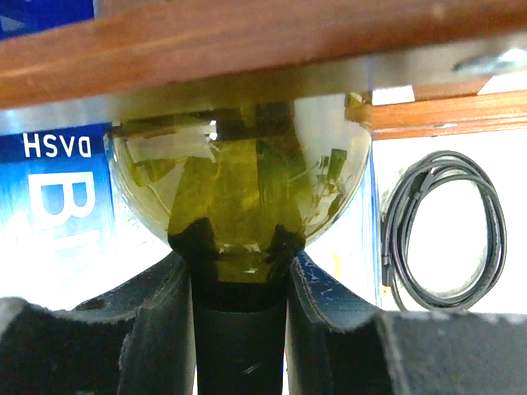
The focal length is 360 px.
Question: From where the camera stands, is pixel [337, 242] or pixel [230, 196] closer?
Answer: pixel [230, 196]

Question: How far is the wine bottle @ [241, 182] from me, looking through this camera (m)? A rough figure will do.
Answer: 0.08 m

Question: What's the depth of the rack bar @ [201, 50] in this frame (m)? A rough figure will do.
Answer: 0.04 m

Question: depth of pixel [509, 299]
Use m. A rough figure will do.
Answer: 0.40 m

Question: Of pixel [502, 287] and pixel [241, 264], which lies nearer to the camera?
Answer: pixel [241, 264]

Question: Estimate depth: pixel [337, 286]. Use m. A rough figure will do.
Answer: 0.09 m

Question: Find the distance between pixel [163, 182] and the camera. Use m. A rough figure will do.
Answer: 0.08 m

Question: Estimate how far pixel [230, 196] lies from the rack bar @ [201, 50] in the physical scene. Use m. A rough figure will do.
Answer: 0.05 m

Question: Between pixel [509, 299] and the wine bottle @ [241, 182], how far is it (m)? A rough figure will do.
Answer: 0.44 m

